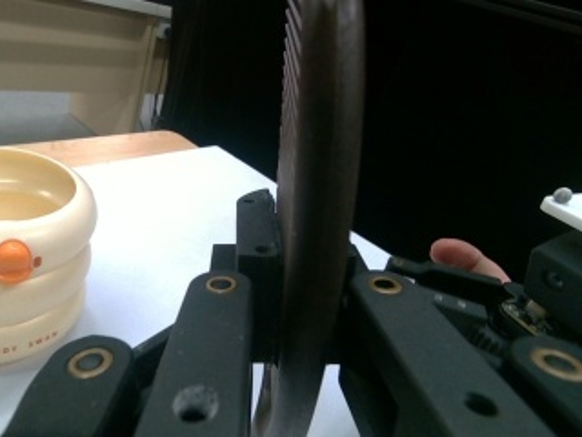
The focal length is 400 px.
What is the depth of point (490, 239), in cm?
101.5
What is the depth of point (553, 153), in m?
0.889
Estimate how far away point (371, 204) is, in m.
1.196
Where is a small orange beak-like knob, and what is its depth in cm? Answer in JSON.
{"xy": [11, 257], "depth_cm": 18.4}
